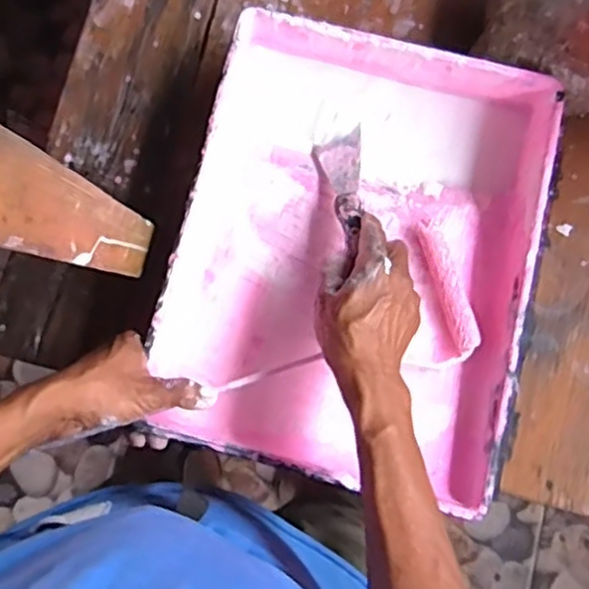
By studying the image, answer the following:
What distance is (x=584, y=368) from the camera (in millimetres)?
616

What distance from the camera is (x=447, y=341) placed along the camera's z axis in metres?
0.558

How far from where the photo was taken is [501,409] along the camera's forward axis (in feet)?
1.751

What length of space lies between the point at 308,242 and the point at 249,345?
0.325ft

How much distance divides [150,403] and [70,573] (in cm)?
15.8

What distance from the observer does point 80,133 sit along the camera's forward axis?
0.612 meters

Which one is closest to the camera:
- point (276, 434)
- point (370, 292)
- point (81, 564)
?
point (81, 564)

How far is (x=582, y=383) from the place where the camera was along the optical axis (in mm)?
616

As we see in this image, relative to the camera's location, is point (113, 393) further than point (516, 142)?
No

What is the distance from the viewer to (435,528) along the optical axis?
0.422m

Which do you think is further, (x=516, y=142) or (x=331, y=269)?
(x=516, y=142)

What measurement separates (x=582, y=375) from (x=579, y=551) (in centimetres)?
87.6

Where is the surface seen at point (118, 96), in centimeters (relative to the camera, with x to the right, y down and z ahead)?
(-17.0, -19.0, 61.3)

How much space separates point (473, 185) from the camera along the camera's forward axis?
0.593 metres

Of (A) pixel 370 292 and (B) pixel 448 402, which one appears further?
(B) pixel 448 402

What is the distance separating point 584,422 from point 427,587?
29.2cm

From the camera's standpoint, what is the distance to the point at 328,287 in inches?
19.28

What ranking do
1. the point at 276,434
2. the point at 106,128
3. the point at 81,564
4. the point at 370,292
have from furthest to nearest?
the point at 106,128
the point at 276,434
the point at 370,292
the point at 81,564

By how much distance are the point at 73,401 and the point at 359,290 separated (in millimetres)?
210

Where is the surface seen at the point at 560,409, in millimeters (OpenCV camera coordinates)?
(234, 98, 616)

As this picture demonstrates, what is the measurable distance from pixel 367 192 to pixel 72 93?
11.71 inches

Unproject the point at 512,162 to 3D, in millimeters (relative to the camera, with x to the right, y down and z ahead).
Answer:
(196, -121, 595)

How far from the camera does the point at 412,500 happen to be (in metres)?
0.424
